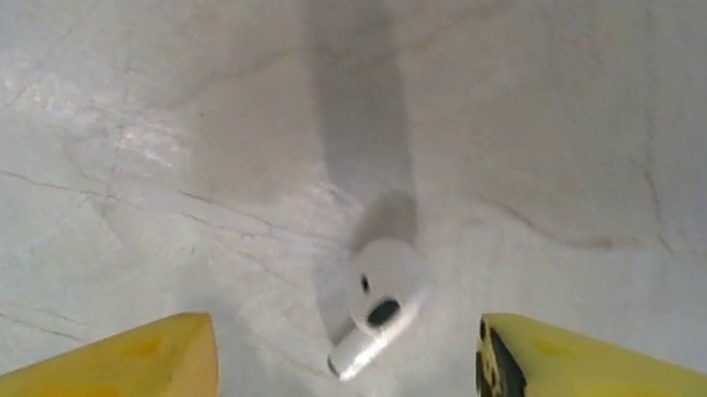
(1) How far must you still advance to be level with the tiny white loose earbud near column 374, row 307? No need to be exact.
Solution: 2 centimetres
